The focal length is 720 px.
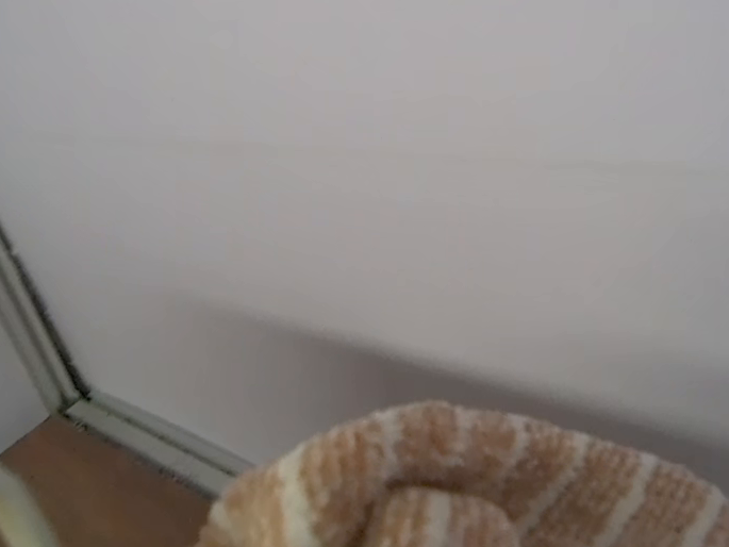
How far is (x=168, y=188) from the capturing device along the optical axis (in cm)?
45.9

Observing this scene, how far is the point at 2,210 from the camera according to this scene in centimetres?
66.3

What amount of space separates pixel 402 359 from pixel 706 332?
0.529 ft

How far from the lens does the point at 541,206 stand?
0.981 ft

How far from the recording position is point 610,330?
310 mm

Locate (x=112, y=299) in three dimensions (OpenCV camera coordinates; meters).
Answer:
(-0.218, 0.020, 0.603)

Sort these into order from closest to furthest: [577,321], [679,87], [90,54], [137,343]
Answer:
[679,87], [577,321], [90,54], [137,343]

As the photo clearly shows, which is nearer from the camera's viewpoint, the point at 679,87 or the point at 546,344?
the point at 679,87

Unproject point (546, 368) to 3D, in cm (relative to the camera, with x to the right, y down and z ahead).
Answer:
(8.4, 4.1, 34.2)

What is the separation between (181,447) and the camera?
2.191ft

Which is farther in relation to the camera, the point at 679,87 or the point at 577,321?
the point at 577,321

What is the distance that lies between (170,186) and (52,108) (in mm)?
125

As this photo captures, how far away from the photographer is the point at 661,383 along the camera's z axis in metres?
0.31

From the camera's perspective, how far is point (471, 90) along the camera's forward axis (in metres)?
0.29

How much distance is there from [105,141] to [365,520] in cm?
45.3

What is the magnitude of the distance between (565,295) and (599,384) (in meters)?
0.04

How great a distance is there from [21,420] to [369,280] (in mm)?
570

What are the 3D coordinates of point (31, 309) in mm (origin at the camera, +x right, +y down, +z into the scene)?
(-350, 34, 729)

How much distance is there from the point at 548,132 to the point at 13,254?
60.2 centimetres

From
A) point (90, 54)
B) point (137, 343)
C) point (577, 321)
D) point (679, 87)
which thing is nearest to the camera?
point (679, 87)

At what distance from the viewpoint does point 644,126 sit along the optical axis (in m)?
0.26

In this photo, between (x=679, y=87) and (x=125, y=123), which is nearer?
(x=679, y=87)

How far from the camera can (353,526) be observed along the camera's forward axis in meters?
0.07
